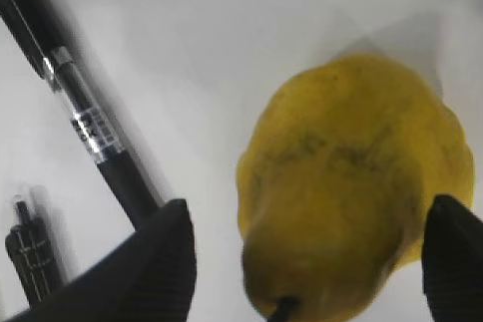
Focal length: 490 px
The end effector points straight at the yellow pear at column 353, row 177 after shifting 0.5 inches to the right and 0.4 inches up.
The z-distance from the camera to the yellow pear at column 353, row 177 is 4.6 inches.
